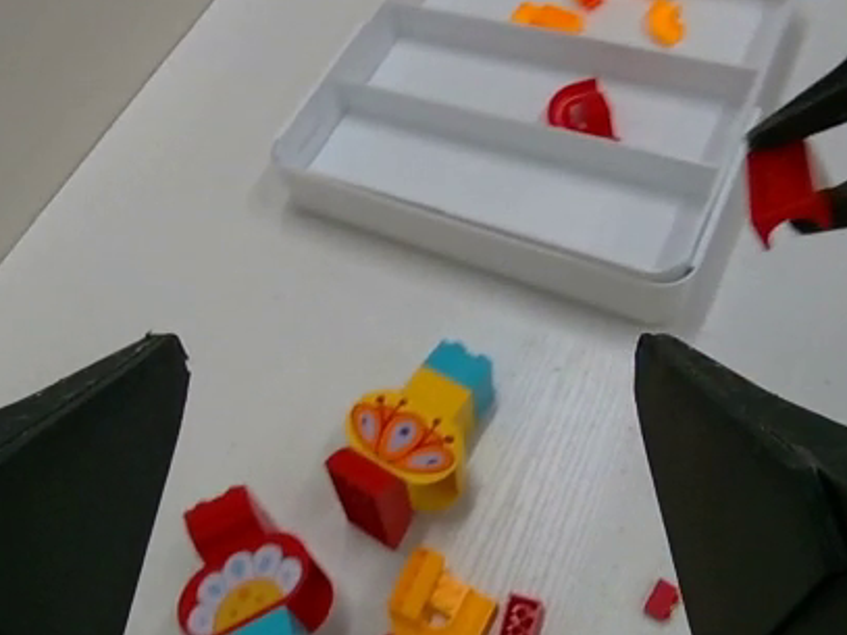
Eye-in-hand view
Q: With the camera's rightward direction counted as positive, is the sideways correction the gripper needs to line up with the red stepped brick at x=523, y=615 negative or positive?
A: positive
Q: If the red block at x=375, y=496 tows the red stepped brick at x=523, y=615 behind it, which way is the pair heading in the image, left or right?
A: left
